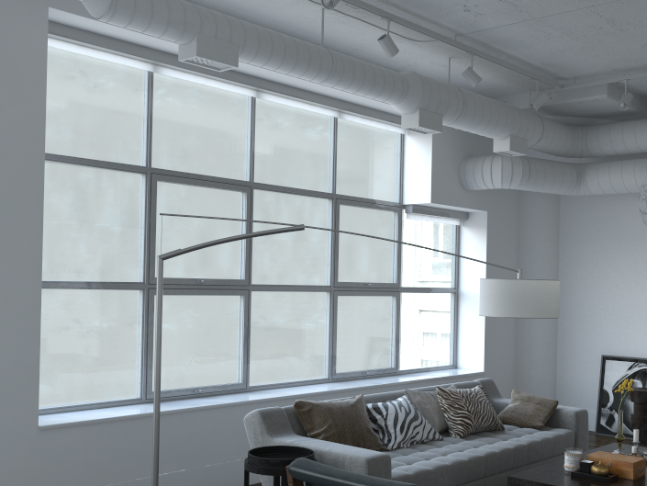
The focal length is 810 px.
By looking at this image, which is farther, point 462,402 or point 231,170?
point 231,170

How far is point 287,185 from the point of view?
82.9 feet

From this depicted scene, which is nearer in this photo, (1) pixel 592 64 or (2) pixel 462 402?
(2) pixel 462 402

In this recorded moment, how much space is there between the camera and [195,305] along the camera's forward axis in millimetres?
21738

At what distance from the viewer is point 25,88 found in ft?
15.0

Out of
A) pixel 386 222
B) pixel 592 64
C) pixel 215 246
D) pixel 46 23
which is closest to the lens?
pixel 46 23

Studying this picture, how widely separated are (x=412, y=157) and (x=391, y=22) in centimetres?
196

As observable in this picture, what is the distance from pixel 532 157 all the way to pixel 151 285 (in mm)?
3846

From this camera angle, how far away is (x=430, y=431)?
17.2 ft

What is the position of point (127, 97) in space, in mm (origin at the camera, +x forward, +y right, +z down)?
(21415, -5040, -3719)

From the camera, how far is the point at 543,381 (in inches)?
323

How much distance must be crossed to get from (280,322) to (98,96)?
829 cm

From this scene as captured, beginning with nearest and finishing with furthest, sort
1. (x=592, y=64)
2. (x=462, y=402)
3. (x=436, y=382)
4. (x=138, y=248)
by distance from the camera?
(x=462, y=402)
(x=592, y=64)
(x=436, y=382)
(x=138, y=248)

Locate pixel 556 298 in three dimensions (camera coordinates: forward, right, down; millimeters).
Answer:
(4249, 1235, 291)

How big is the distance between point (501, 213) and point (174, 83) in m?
15.8

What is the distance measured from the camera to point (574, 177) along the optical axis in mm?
7667

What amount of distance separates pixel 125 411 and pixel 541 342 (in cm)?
465

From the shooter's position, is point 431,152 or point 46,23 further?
point 431,152

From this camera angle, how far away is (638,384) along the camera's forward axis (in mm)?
7589

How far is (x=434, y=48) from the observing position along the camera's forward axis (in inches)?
245

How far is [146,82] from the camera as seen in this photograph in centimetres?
1652

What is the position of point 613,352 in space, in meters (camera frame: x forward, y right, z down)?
(7.86, 2.86, 1.08)

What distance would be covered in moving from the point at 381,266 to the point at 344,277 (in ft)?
5.46
